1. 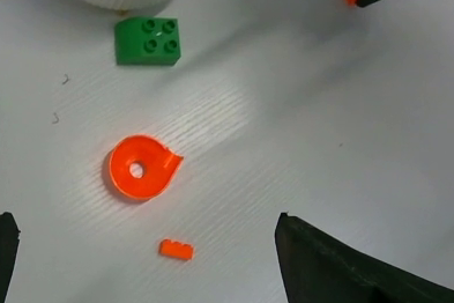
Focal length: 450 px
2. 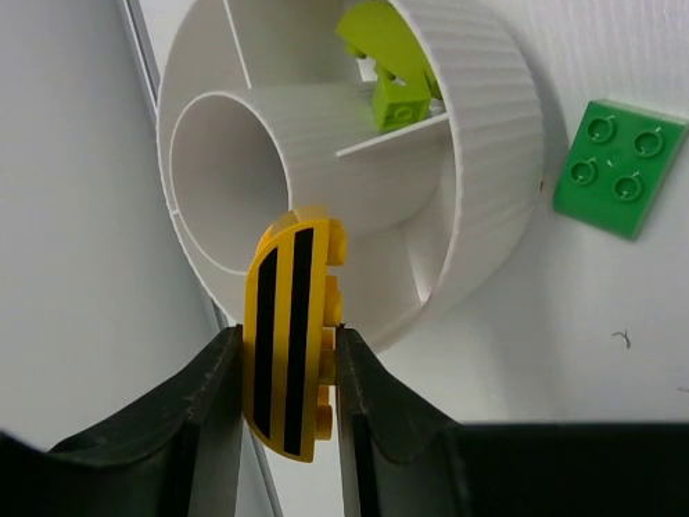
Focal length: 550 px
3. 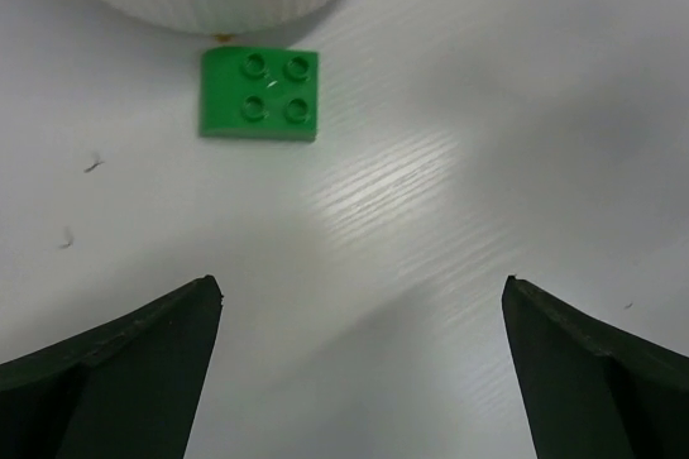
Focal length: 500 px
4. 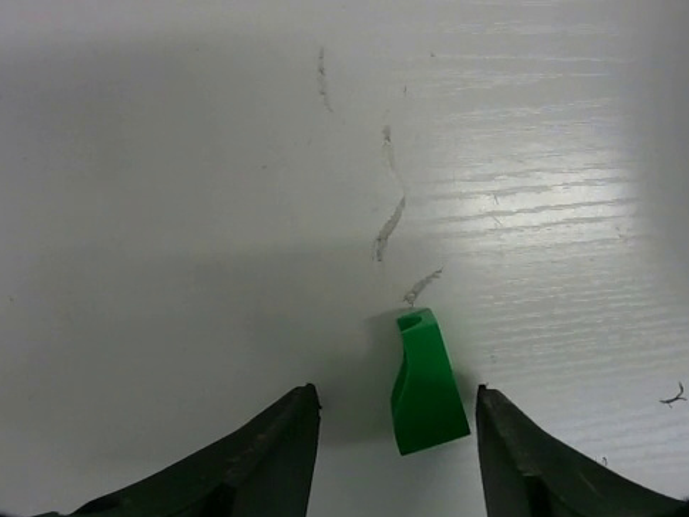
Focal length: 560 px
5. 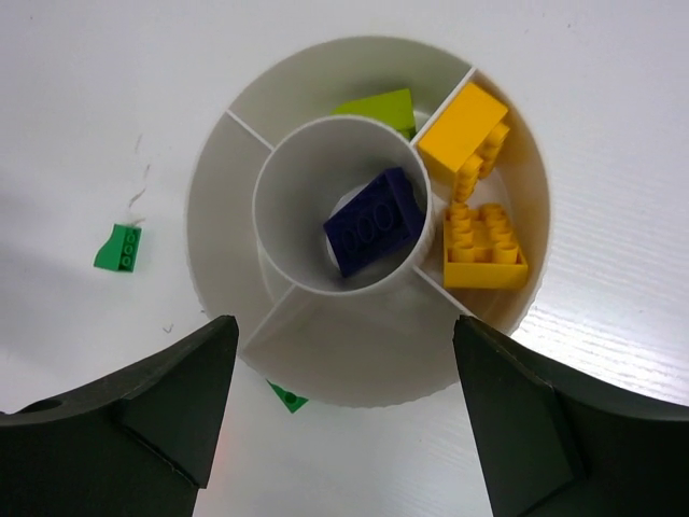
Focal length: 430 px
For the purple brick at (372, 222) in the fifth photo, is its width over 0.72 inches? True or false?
true

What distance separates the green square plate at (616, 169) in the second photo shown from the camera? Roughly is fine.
I'd say 8 inches.

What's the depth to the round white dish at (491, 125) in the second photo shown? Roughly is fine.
It's about 6 inches away.

